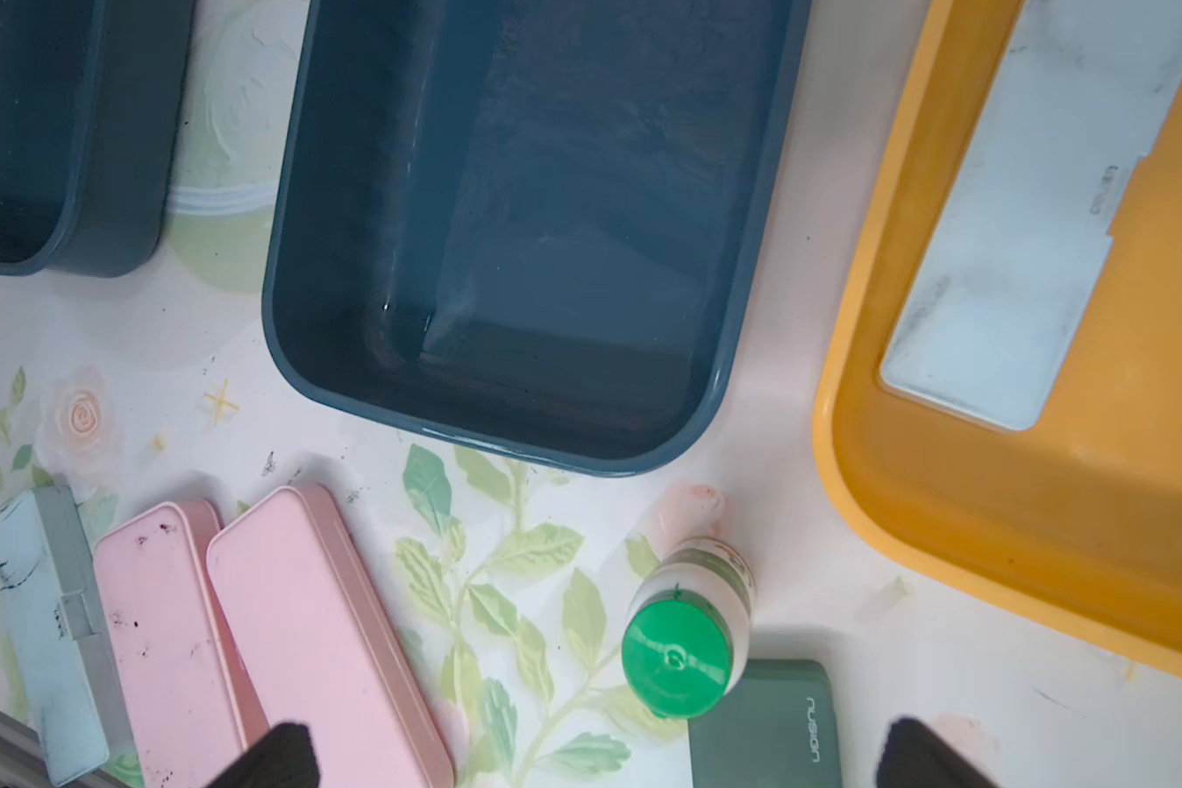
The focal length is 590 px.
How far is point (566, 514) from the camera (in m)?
0.338
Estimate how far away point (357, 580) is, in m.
0.359
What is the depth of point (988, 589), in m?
0.214
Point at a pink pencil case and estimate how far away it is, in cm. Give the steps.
Location: (290, 581)
Opposite edges: (259, 700), (397, 640)
Span in the image = sqrt((397 - 259)**2 + (700 - 640)**2) = 150 px
Real span ~ 9.4 cm
Depth = focal length * real span / span in the image = 590 * 9.4 / 150 = 37.0 cm
